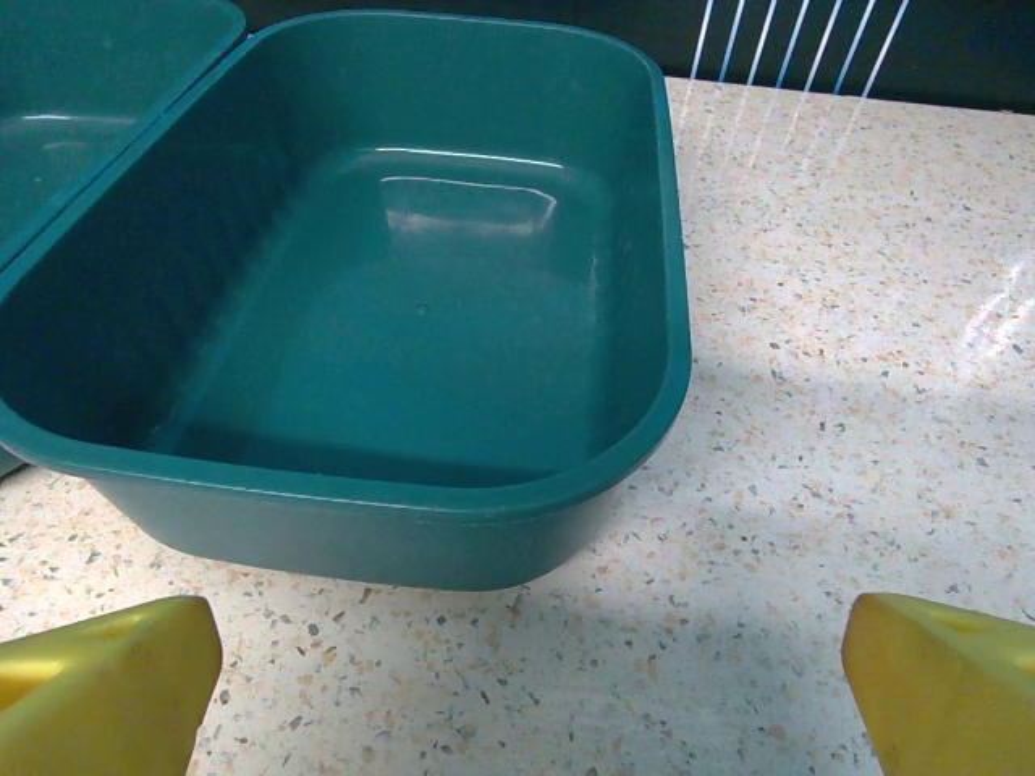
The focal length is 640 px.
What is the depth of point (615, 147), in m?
0.27
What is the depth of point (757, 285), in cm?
26.6
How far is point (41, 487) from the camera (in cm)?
18.6
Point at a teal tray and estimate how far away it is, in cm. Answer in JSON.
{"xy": [361, 332], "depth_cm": 23.2}
